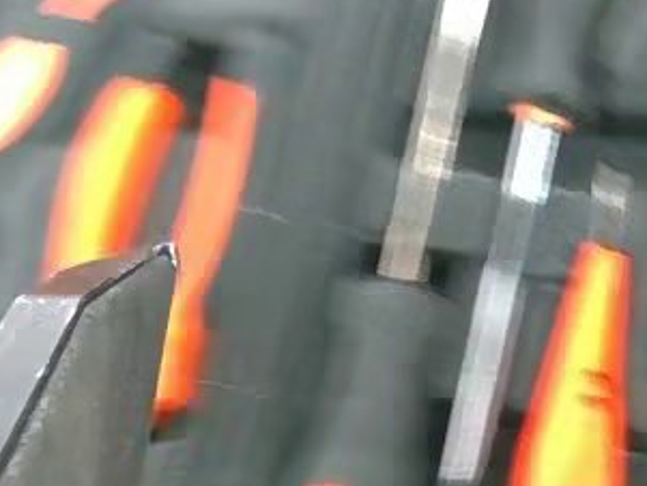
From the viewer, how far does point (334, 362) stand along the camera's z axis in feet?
0.628

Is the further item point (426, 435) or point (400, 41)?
point (400, 41)

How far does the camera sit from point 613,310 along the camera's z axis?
17.6 centimetres

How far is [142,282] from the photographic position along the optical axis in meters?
0.089

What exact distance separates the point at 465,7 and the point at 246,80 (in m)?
0.060

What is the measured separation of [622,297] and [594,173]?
31mm

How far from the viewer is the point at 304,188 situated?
0.208 m

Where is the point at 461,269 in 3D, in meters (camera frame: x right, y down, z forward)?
(0.032, 0.006, 0.192)

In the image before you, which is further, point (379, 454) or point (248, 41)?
point (248, 41)

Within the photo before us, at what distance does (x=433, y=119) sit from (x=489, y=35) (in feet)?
0.091

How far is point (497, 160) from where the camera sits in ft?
0.655

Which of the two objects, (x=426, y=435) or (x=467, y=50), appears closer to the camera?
(x=426, y=435)

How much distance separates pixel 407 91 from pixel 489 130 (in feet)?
0.077

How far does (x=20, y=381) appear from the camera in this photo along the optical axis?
6.7 centimetres

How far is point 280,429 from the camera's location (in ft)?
0.618

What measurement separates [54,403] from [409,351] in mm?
126

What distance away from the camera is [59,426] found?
0.067 meters

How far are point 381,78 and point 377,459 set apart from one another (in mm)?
95

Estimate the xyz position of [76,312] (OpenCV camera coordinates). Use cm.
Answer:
(-2.1, 0.6, 7.4)

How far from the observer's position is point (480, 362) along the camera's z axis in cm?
18.2

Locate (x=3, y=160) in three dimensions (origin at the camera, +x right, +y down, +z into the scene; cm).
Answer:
(-8.7, -2.3, 23.6)
